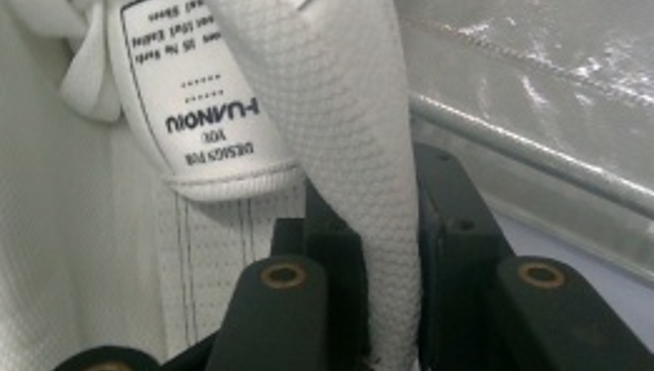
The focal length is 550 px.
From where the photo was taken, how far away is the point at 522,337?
6.5 cm

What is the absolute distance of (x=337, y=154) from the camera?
8.1 centimetres

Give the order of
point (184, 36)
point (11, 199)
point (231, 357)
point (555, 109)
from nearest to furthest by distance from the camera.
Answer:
point (231, 357) < point (11, 199) < point (184, 36) < point (555, 109)

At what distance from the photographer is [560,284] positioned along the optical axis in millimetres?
72

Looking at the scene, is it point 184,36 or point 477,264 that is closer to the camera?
point 477,264

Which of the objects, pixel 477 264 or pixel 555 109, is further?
pixel 555 109

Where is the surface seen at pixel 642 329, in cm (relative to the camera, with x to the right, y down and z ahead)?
(17.6, 8.0, 30.5)

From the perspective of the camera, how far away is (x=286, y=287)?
7.3 centimetres

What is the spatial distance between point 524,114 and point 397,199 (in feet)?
0.280

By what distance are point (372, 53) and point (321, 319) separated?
3.8 centimetres

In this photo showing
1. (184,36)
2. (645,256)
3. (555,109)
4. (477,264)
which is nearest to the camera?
(477,264)

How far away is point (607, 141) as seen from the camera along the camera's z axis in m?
0.146

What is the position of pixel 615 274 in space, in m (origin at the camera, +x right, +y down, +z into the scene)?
(0.163, 0.050, 0.310)

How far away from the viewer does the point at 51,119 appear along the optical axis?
131 mm

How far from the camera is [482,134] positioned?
0.154m

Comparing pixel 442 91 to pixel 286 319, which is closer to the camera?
pixel 286 319

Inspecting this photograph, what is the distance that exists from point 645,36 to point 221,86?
118 millimetres

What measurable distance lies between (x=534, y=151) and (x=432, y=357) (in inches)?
3.34

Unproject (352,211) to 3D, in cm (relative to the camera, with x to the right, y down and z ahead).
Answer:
(0.4, 0.4, 8.4)

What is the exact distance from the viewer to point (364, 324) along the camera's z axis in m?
0.087

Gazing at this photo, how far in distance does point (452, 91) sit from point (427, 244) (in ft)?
0.277

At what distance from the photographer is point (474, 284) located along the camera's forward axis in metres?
0.081
